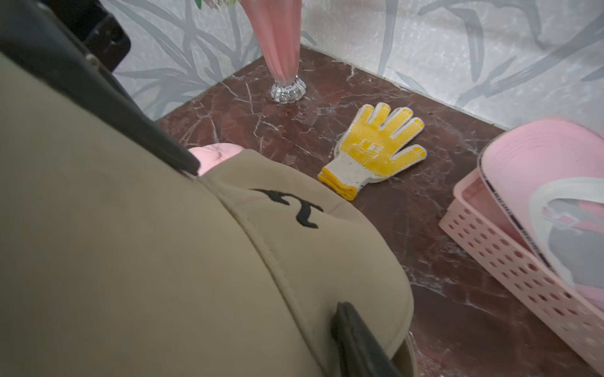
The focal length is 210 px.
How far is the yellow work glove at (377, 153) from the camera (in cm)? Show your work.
Actual size ≈ 12.8 cm
Opposite edges: (345, 133), (402, 169)
Apparent size = √((402 − 345)² + (169 − 133)²) = 67 px
Depth = focal length × actual size / apparent size = 210 × 12.8 / 67 = 40.1 cm
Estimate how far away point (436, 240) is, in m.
0.318
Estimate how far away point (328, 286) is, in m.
0.089
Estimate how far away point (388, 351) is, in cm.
8.7
